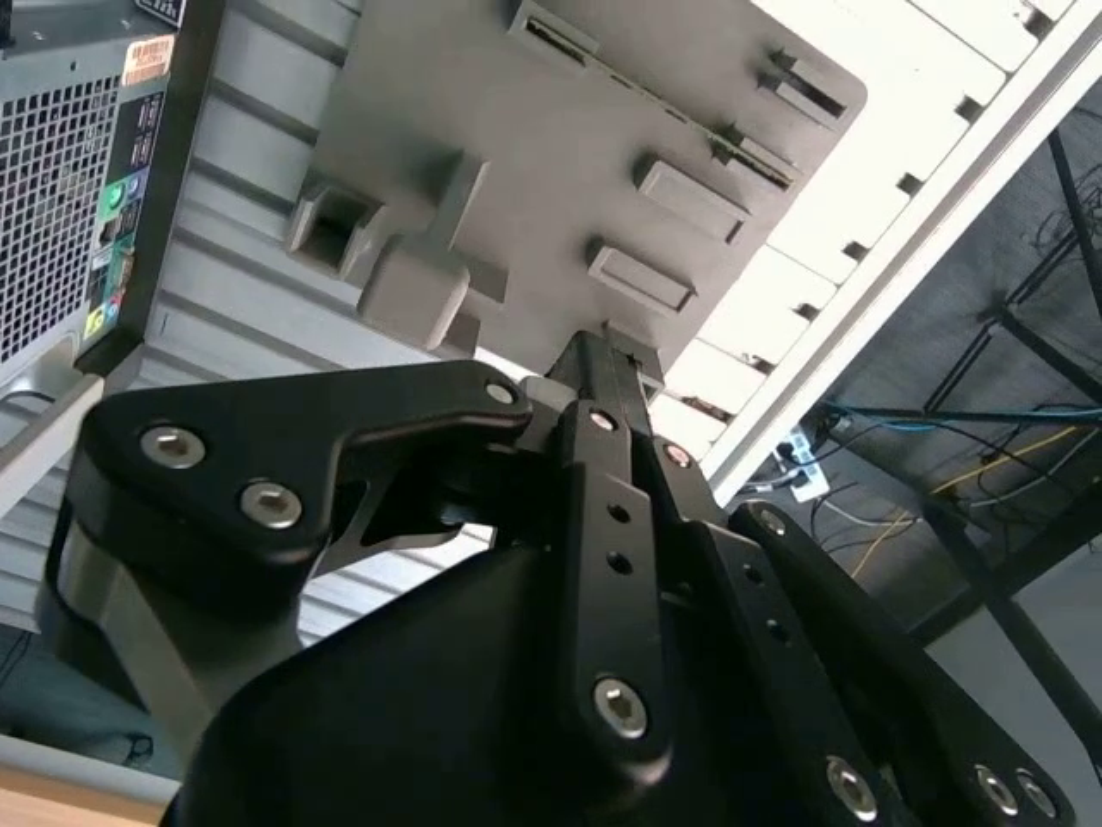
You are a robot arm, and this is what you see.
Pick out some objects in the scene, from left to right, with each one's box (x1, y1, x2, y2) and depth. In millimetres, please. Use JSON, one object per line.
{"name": "black metal frame", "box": [40, 334, 1074, 827], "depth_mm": 73}
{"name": "black metal frame", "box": [76, 0, 227, 388], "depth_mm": 345}
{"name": "gray plastic panel", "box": [313, 0, 864, 370], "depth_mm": 313}
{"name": "gray plastic panel", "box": [589, 246, 694, 315], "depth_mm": 347}
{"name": "gray plastic panel", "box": [639, 160, 751, 243], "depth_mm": 323}
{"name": "black metal frame", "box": [840, 131, 1102, 782], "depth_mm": 1243}

